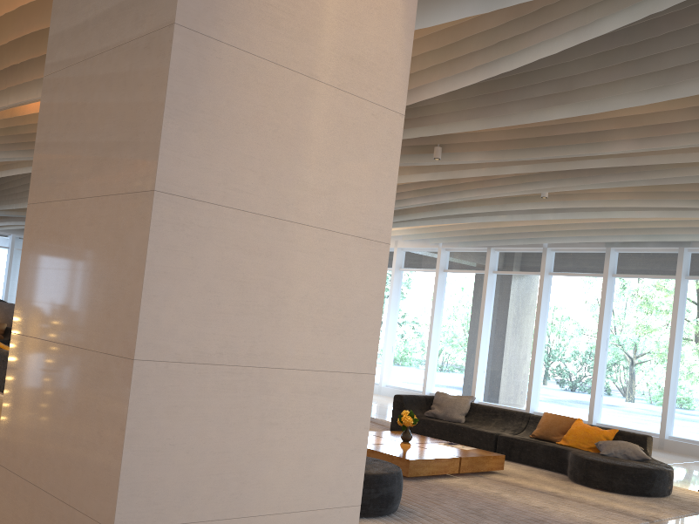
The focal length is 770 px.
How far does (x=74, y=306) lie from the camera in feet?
10.7

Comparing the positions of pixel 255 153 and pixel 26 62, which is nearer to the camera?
pixel 255 153

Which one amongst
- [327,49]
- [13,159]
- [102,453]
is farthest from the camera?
[13,159]

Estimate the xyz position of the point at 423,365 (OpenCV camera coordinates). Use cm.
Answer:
(168, 237, 1748)

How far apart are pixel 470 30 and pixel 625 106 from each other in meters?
1.48

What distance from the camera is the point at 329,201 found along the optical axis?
3.45 metres

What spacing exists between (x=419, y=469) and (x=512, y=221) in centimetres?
799

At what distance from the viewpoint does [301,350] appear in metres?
3.35

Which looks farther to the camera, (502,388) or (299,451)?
(502,388)

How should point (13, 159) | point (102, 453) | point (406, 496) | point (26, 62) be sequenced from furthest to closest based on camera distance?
point (13, 159)
point (26, 62)
point (406, 496)
point (102, 453)

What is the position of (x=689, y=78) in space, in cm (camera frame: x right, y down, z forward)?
(253, -137, 580)

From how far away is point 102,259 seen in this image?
3.12 metres

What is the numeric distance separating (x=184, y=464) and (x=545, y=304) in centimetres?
1310

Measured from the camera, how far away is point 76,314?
3.23 m

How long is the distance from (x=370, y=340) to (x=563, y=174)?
656cm

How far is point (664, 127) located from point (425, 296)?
35.2 ft

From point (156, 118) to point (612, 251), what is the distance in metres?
12.7

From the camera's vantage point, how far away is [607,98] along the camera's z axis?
21.4ft

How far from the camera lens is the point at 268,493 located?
3.24 m

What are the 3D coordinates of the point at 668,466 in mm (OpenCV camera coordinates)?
(3616, 2315, 8544)

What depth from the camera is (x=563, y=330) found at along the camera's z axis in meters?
15.0

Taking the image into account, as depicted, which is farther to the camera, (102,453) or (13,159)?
(13,159)

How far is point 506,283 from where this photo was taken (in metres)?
16.1
